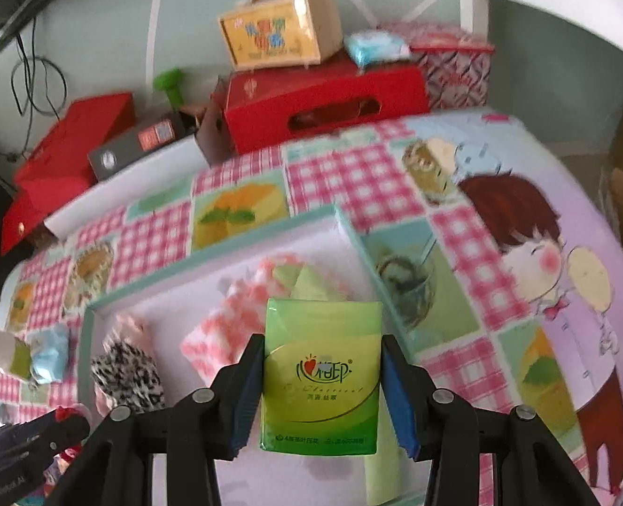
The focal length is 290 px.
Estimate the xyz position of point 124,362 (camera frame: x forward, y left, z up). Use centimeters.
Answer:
(17.7, 14.5, -8.2)

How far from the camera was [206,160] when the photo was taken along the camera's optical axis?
41.1cm

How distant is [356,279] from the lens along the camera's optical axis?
0.749 ft

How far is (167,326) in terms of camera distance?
0.24 metres

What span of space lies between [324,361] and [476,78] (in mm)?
618

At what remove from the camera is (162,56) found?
1.599ft

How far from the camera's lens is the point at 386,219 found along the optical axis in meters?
0.26

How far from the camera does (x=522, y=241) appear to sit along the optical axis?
21.2 cm

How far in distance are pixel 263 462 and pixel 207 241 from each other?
0.22 m

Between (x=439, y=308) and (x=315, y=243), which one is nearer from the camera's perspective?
(x=439, y=308)

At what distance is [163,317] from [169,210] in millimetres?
154

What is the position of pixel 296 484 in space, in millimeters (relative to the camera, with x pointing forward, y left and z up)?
(147, 11, -154)

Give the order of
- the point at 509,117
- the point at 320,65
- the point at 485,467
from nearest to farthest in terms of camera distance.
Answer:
the point at 485,467 < the point at 509,117 < the point at 320,65

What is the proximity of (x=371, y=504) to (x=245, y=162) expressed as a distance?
0.38 metres

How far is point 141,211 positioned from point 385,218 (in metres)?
0.33

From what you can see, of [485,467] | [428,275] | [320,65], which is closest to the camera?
[485,467]

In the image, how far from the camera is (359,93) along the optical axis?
1.329ft

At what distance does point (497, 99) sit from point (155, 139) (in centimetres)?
90.2

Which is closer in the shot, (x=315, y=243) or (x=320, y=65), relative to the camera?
(x=315, y=243)

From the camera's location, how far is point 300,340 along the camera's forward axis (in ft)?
0.35

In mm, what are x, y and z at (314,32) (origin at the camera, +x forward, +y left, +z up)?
(371, -2, 362)

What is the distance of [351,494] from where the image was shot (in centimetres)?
13.7

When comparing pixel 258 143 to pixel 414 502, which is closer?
pixel 414 502
